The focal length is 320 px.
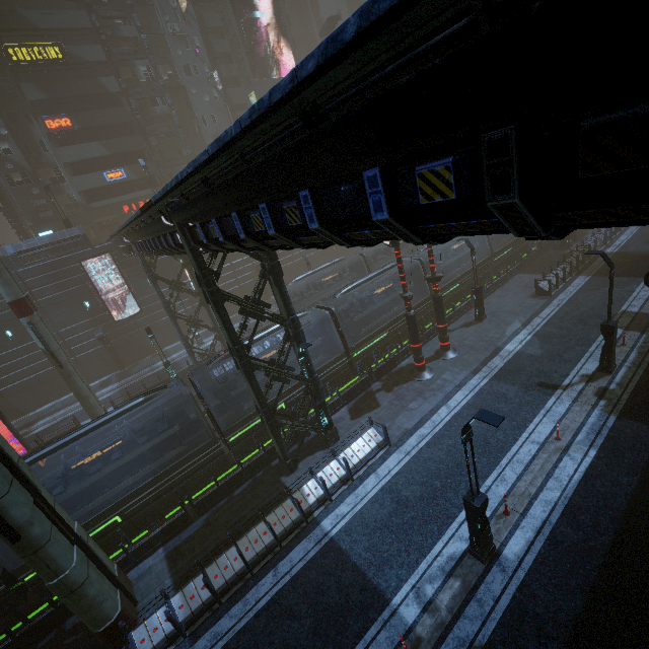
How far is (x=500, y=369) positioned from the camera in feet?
56.0

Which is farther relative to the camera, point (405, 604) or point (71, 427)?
point (71, 427)

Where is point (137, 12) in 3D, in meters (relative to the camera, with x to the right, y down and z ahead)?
(-22.99, -38.32, 39.88)

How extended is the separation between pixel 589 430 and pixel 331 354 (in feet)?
42.7

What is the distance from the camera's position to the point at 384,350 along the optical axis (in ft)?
70.6

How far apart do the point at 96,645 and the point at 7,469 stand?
6.95 meters

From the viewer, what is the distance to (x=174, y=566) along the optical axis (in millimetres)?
12273

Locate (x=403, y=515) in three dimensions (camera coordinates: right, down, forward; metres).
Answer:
(2.80, 6.81, 11.55)

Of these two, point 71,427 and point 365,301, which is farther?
point 71,427

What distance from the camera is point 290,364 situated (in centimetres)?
2023

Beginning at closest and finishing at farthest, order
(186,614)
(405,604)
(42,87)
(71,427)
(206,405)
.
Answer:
(405,604) → (186,614) → (206,405) → (71,427) → (42,87)

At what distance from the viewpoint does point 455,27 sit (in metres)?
2.25

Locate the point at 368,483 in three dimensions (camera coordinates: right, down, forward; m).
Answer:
(1.79, 6.43, 13.15)

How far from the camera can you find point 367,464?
45.7ft

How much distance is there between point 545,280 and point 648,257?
866cm

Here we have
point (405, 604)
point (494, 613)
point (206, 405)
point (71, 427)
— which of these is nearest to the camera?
point (494, 613)

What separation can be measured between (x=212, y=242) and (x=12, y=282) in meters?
18.1

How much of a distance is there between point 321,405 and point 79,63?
46618mm

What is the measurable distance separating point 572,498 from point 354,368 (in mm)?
11748

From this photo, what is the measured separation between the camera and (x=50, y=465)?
68.9 feet

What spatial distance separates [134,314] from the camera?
32.7m

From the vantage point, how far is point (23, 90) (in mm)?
33125

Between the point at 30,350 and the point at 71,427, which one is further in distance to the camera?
the point at 30,350
